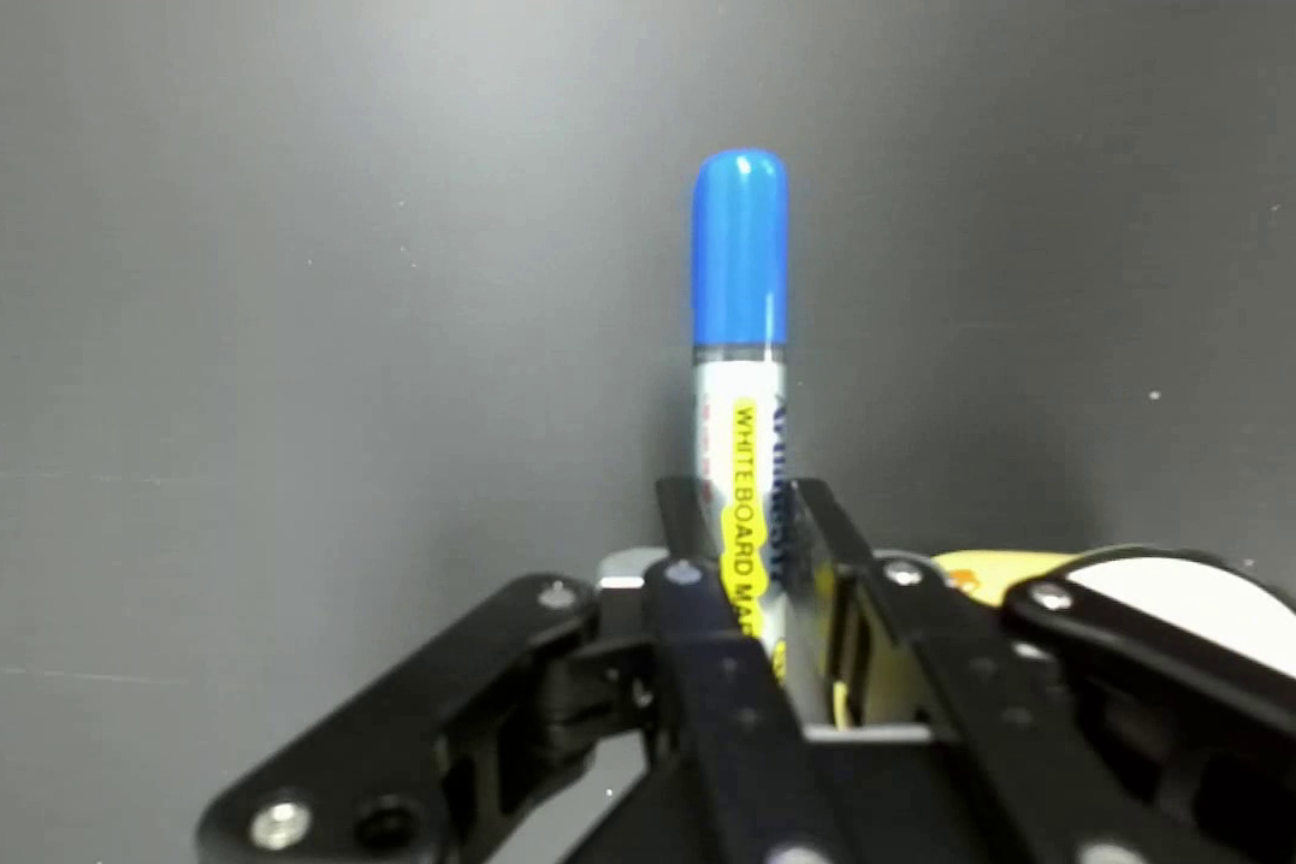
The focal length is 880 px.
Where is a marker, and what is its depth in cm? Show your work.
Location: (741, 184)
Edge pixels: (695, 413), (784, 413)
Size in the image = 784 - 695 = 89 px
Real size ≈ 1.7 cm
Depth = focal length * real size / size in the image = 880 * 1.7 / 89 = 16.8 cm
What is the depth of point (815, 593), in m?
0.150
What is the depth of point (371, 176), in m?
0.274
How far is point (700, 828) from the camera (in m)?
0.079
